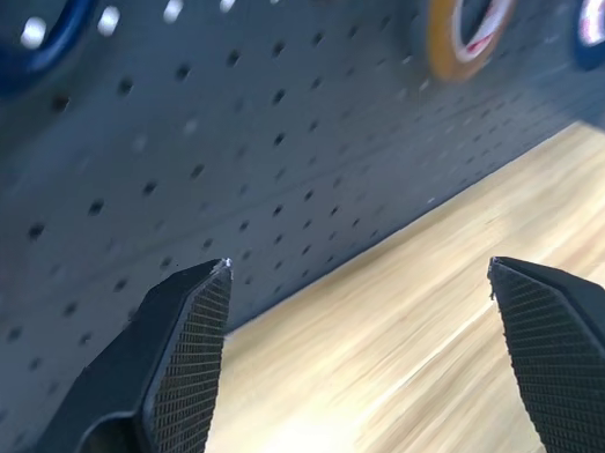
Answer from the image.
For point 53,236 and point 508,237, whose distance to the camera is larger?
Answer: point 508,237
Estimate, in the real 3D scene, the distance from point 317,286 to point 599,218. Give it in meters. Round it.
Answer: 0.28 meters
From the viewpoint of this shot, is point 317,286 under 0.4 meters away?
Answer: yes
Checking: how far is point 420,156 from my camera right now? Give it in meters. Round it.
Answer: 0.34 meters
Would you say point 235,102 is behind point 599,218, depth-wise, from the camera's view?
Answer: no
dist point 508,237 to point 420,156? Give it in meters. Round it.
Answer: 0.12 meters
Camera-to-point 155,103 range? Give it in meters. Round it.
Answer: 0.18 meters
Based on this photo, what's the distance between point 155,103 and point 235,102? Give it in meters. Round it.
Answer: 0.04 meters
